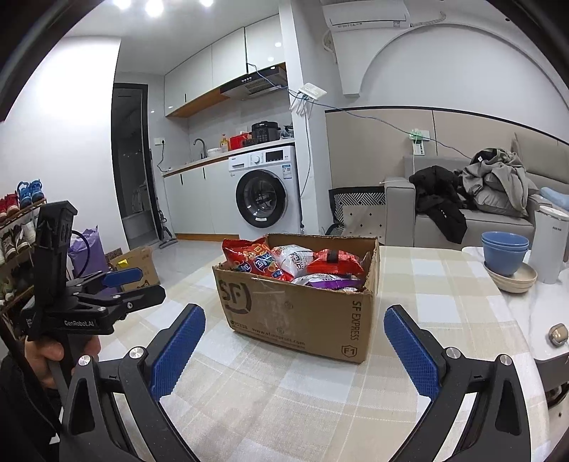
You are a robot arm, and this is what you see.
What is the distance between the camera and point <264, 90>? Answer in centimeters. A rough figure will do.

199 centimeters

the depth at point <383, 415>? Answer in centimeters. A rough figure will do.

17 centimeters

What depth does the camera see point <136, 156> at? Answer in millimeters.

2536 millimeters

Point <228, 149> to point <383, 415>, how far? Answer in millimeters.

2634 millimeters

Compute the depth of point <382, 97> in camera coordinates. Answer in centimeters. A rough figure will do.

166 centimeters

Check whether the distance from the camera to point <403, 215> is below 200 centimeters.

yes

